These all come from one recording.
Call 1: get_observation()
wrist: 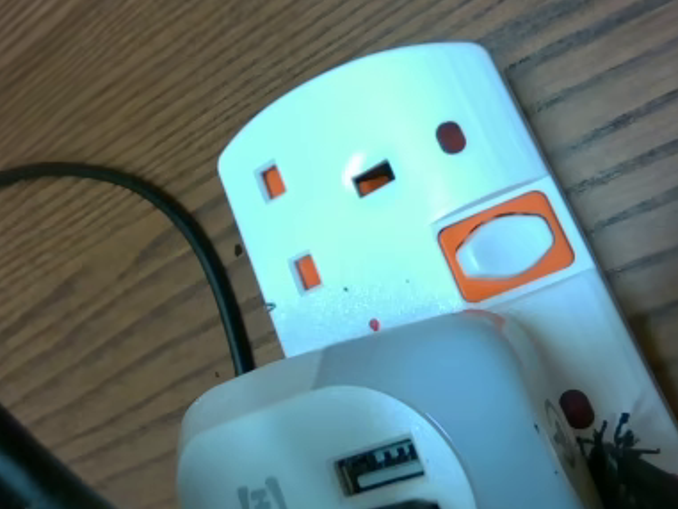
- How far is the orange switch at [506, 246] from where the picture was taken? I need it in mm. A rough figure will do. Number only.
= 109
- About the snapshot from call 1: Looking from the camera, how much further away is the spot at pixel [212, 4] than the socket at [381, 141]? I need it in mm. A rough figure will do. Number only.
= 52
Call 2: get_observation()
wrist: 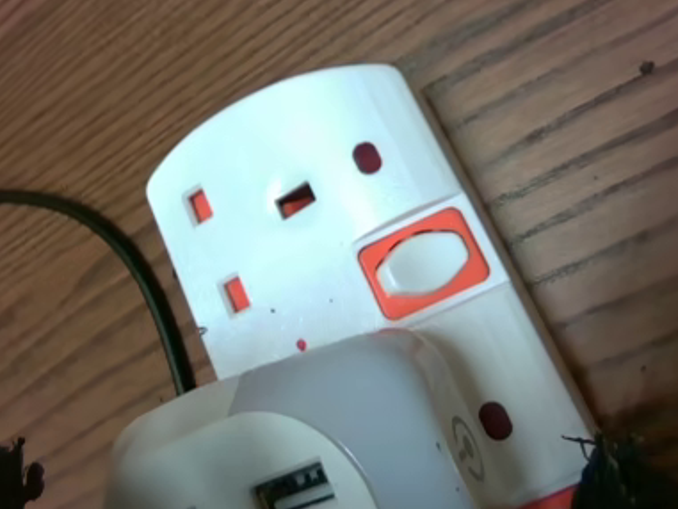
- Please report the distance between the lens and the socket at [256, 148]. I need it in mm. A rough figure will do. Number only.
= 123
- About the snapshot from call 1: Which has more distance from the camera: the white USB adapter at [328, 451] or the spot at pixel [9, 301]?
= spot at pixel [9, 301]
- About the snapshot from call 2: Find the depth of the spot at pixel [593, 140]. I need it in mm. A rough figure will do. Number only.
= 121
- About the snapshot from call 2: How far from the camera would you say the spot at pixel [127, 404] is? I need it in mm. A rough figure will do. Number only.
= 170
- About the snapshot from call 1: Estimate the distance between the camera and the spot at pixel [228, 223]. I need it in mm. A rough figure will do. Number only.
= 166
